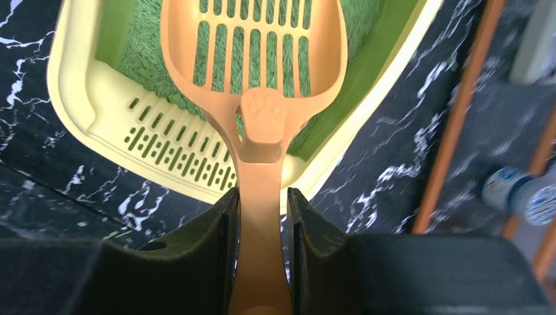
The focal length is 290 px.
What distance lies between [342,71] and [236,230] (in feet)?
0.34

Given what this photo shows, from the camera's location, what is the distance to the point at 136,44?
1.009ft

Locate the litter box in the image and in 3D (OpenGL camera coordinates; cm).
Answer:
(69,98), at (-17.3, 5.1, -23.3)

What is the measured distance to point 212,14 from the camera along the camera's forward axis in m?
0.17

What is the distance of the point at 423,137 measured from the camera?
41.5 cm

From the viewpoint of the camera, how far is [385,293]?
0.03 metres

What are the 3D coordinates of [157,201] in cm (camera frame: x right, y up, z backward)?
(-16.1, -5.4, -37.5)

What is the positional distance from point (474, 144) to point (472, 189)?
76 millimetres

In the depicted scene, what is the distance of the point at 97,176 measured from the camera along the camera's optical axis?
0.35 m

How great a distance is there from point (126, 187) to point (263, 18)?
0.29 meters

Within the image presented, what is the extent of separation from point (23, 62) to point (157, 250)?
0.36 metres

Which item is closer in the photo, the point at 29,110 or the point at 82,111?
the point at 82,111

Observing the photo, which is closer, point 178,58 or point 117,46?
point 178,58

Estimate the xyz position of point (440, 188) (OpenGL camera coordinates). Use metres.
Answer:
(0.253, -0.043, -0.440)

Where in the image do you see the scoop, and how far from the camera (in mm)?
(253, 59), 175 mm

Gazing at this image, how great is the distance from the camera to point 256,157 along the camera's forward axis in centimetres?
12.6

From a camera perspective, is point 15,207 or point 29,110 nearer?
point 29,110

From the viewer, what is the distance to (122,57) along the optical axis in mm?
311

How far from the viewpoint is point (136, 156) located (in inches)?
10.36
